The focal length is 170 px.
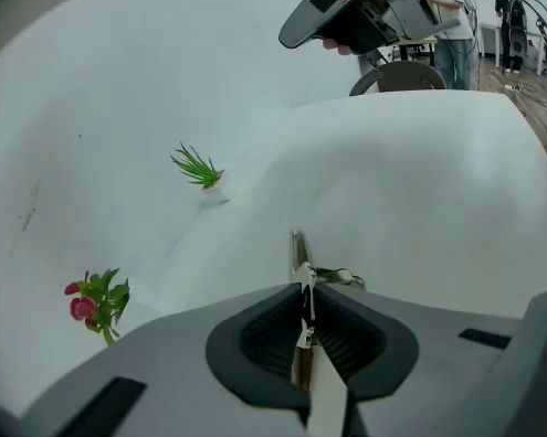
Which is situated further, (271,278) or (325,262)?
(271,278)

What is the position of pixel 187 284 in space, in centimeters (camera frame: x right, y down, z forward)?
(-15.1, 11.3, 27.5)

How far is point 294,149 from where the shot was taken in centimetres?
32.5

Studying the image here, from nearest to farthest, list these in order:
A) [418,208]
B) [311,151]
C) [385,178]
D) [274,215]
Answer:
1. [418,208]
2. [385,178]
3. [274,215]
4. [311,151]

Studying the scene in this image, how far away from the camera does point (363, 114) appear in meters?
0.279

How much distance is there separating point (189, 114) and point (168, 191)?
17.4cm

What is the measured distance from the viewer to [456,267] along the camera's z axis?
95 millimetres

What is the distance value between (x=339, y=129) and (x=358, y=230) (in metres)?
0.227

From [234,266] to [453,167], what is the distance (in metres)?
0.330

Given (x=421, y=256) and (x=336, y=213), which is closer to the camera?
(x=421, y=256)

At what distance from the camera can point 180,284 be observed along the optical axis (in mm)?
284

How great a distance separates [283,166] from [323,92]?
1.975 feet

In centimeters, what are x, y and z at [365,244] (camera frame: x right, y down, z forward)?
(9.6, 2.9, 16.0)

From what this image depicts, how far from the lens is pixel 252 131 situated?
17.32 inches

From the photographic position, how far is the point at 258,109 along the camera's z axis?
0.433 meters

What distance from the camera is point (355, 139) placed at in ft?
0.819

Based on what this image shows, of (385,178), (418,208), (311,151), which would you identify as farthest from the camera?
(311,151)

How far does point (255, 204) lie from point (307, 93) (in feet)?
1.869

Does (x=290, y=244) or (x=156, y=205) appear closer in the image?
(x=290, y=244)

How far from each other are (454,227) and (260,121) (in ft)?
1.652

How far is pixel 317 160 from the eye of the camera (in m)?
0.269

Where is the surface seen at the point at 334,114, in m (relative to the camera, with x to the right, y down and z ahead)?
(0.137, -0.248, 0.332)

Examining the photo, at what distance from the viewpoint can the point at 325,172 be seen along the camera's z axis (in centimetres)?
24.4
